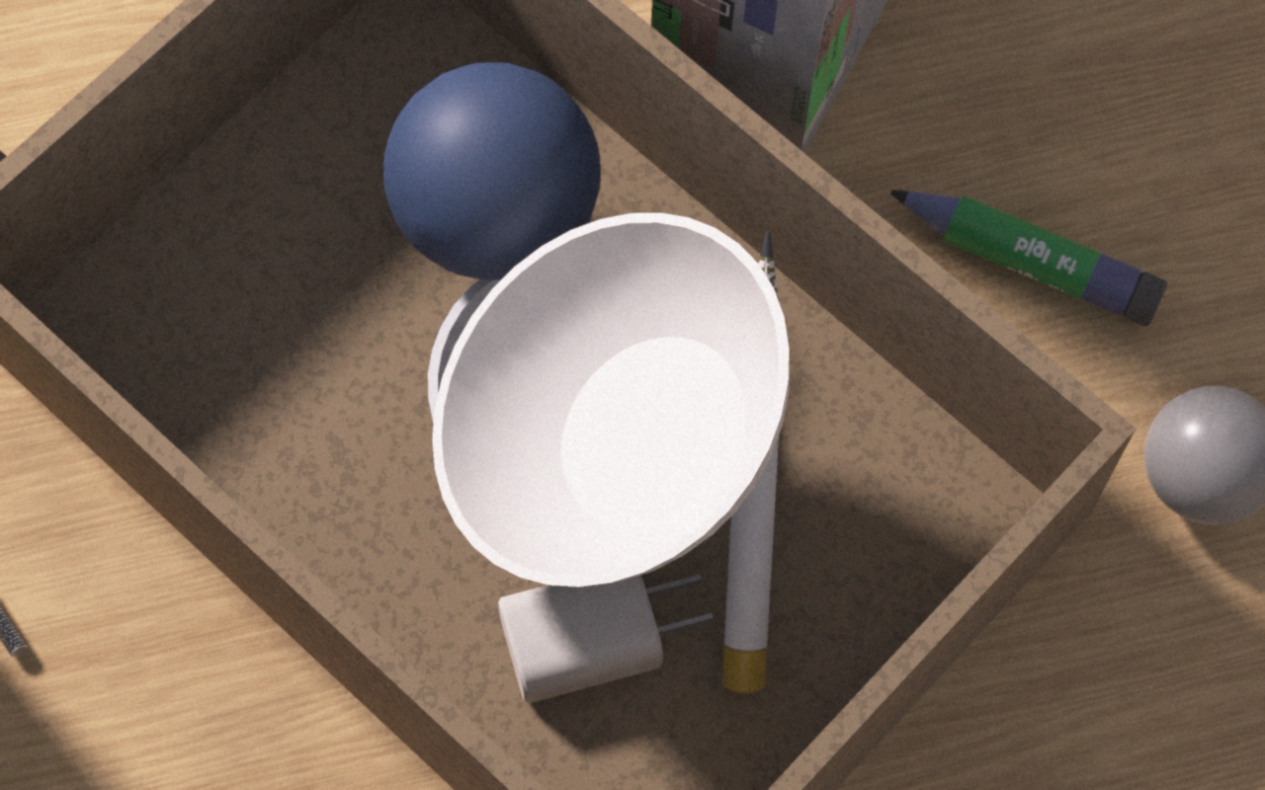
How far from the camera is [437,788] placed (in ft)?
2.753

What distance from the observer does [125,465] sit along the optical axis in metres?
0.848

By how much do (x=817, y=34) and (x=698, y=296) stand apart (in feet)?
0.287

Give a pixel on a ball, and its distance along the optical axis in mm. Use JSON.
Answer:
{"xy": [490, 168], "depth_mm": 824}

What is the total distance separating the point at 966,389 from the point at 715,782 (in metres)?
0.143

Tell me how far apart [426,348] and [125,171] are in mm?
110

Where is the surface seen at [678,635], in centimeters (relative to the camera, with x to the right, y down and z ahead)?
(1.4, 7.4, 85.5)

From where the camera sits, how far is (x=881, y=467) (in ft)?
2.872

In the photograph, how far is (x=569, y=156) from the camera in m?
0.835

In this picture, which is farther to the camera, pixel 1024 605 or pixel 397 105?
pixel 397 105

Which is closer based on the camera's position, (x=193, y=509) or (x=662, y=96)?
(x=193, y=509)

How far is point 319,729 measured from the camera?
0.845 meters

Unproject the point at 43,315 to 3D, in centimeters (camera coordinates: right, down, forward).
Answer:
(-18.8, -2.5, 88.9)

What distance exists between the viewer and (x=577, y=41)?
0.883 m

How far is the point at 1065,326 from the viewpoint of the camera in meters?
0.897

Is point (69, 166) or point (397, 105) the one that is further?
point (397, 105)

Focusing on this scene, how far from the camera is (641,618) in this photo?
833mm

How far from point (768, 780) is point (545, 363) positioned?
14.2 cm
